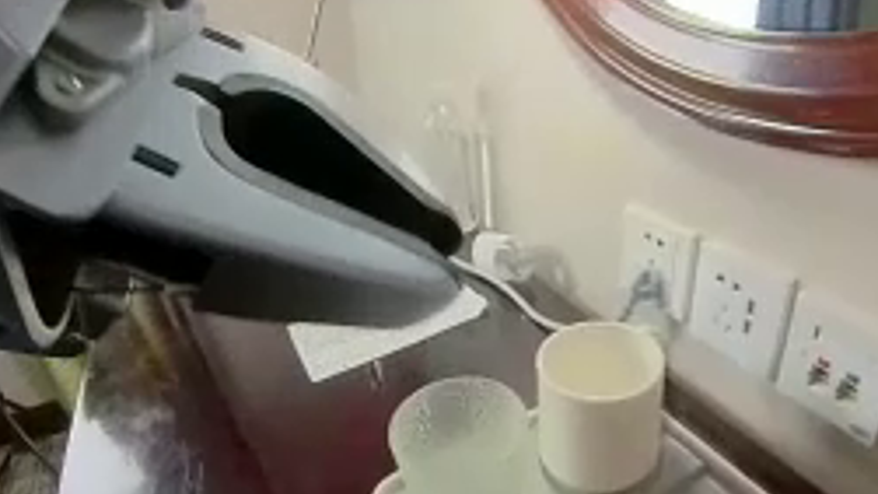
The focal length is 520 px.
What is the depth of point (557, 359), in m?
0.349
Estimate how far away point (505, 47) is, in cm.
63.9
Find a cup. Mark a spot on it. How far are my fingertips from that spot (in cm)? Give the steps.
Where the fingertips would meet: pixel (486, 483), depth ≈ 10.7 cm
Cup: pixel (596, 369), depth ≈ 34.8 cm
Ahead = object depth − fingertip depth = 34.8 − 10.7 = 24.1 cm
Right of the fingertips ≈ 5.9 cm
Down from the fingertips ≈ 3.8 cm
Distance = √(ahead² + right² + down²) = √(24.1² + 5.9² + 3.8²) = 25.1 cm
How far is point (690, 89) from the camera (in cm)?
36.5
